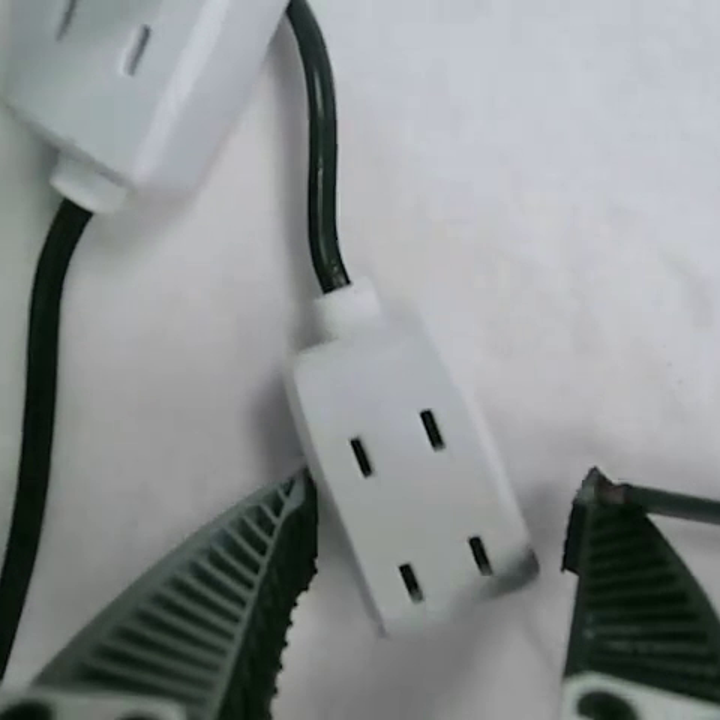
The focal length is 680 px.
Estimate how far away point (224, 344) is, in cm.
12.7
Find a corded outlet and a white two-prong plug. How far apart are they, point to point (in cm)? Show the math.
Corded outlet: pixel (135, 86), depth ≈ 9.5 cm
White two-prong plug: pixel (402, 456), depth ≈ 11.2 cm
Offset across the image ≈ 6.7 cm
Depth offset = 11.2 - 9.5 = 1.7 cm
Total distance = sqrt(offset across the image^2 + depth offset^2) = sqrt(6.7^2 + 1.7^2) = 6.9 cm
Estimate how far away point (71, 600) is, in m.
0.135
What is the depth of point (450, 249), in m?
0.124
